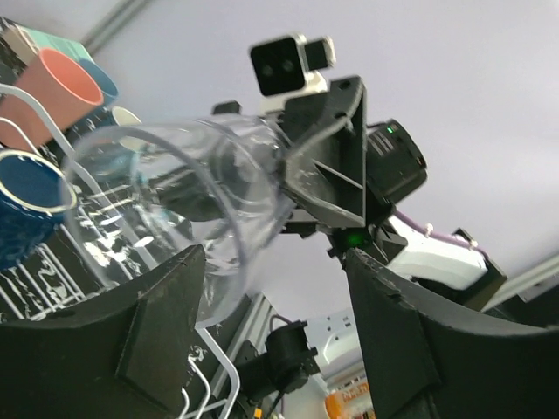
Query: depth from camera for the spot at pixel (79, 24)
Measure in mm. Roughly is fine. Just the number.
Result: 754
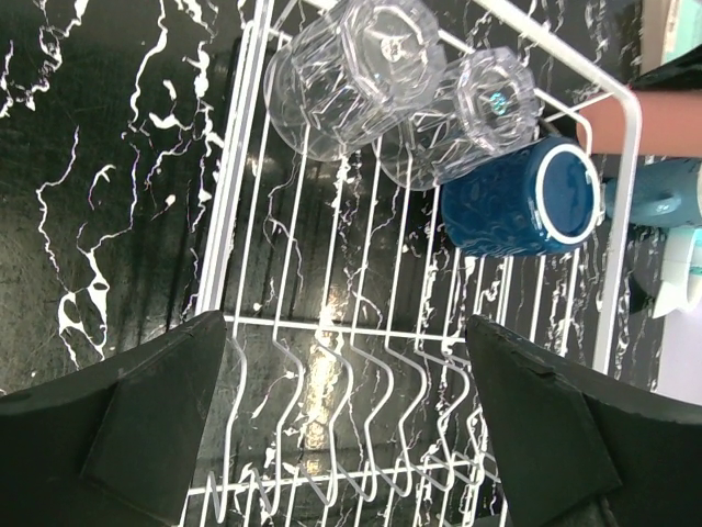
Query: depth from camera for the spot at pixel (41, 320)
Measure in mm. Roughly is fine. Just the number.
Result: 234
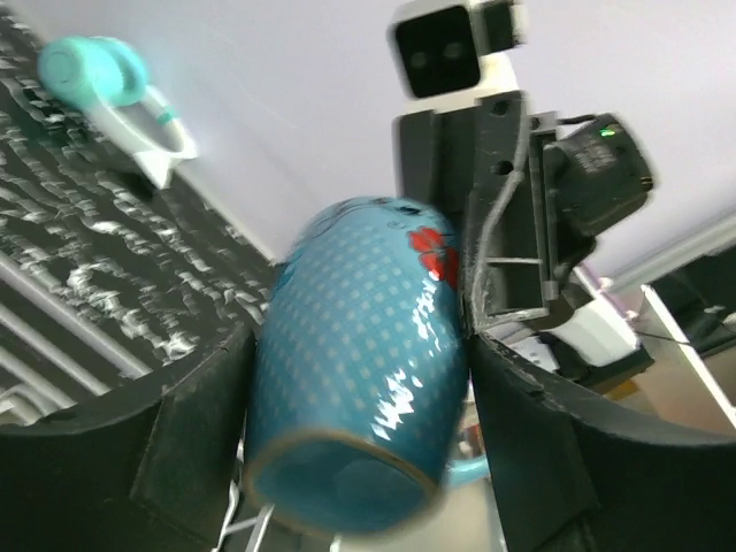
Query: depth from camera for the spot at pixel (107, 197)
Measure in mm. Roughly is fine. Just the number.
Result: 506
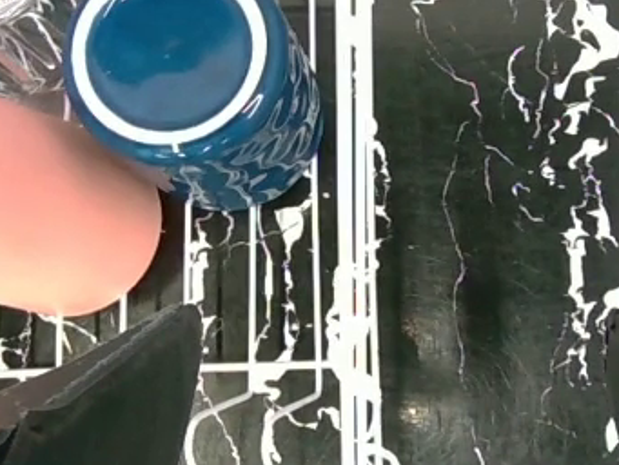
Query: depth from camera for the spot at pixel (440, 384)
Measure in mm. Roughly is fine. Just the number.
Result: 346
